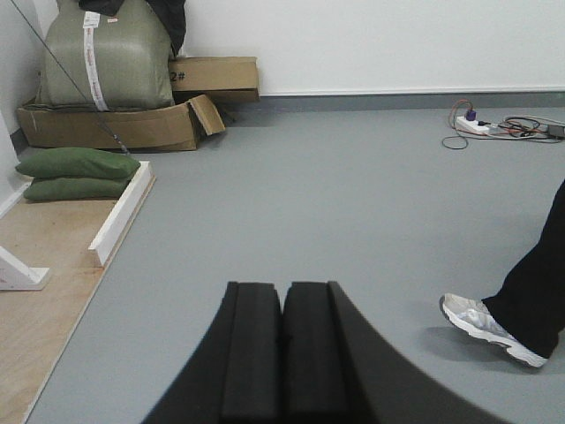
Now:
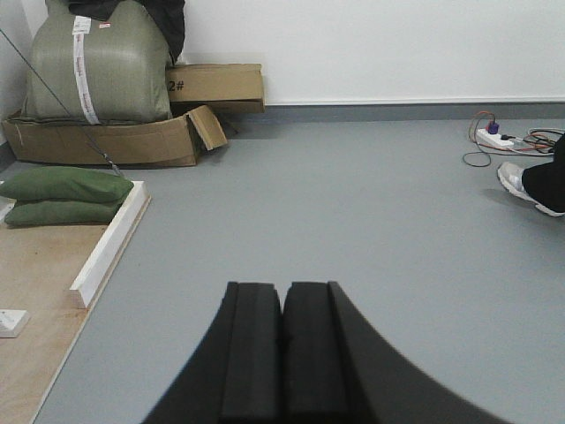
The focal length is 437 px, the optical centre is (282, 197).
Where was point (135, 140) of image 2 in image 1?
[140, 126]
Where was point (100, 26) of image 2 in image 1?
[108, 20]
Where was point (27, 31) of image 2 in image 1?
[38, 26]
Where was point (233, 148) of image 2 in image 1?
[231, 135]
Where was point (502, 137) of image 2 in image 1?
[479, 123]
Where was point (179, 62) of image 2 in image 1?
[180, 55]
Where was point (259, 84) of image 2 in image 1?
[255, 75]
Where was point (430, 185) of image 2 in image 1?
[411, 166]
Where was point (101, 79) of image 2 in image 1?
[110, 68]
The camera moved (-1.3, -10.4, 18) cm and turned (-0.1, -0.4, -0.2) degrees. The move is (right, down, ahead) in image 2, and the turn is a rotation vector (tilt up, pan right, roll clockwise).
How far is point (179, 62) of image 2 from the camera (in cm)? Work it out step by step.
Match in image 1: (180, 55)
Lens distortion: small
Corrected for the turn = (180, 55) rotated by (0.1, 0.4, 0.2) degrees = (184, 54)
Parallax in y = 54 - 62 = -8 px, too small to triangulate
Depth ≈ 243.2 cm
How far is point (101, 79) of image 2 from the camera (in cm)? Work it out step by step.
Match in image 1: (110, 68)
Lens distortion: small
Corrected for the turn = (110, 68) rotated by (0.1, 0.4, 0.2) degrees = (114, 67)
Parallax in x = 114 - 101 = 13 px
Pixels from centre = 114 - 282 = -168 px
Depth = (focal length · move right - pixels from centre · move ahead) / parallax = (437 · (-1.3) - (-168) · 18) / 13 = (-568.1 - (-3024)) / 13 = 2455.9 / 13 = 188.9 cm
